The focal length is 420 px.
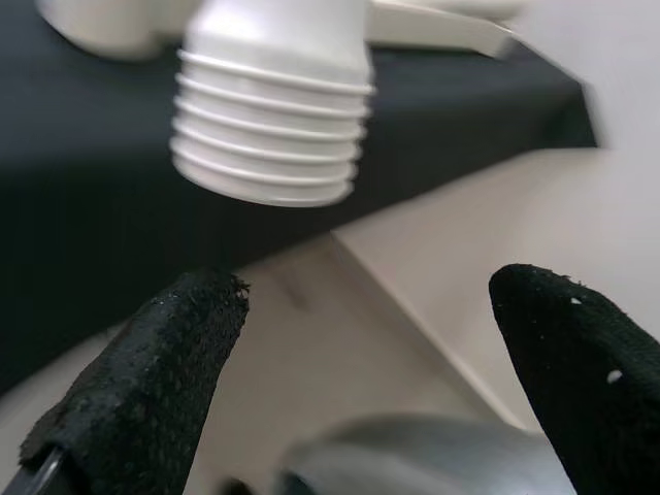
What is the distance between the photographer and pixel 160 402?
2.46 inches

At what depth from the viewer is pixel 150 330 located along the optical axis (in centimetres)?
6.7

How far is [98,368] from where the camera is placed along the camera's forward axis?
2.37 inches

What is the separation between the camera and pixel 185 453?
70 mm

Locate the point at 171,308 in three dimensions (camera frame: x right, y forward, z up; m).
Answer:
(-0.028, 0.072, -0.010)

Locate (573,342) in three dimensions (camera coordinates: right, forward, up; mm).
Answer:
(41, 71, -16)

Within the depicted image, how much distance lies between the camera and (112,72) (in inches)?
7.88

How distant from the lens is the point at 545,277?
8.5 cm

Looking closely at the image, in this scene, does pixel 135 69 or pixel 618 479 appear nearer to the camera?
pixel 618 479

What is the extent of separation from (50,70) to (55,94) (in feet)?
0.060

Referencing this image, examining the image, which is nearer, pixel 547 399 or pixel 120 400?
pixel 120 400

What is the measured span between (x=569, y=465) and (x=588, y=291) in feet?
0.101

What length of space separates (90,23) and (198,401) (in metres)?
0.204

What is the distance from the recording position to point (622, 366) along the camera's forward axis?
6.1 cm

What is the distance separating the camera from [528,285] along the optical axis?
0.085 m

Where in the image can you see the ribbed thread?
(271, 131)

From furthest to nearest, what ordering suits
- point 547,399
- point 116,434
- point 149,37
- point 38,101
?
point 149,37
point 38,101
point 547,399
point 116,434
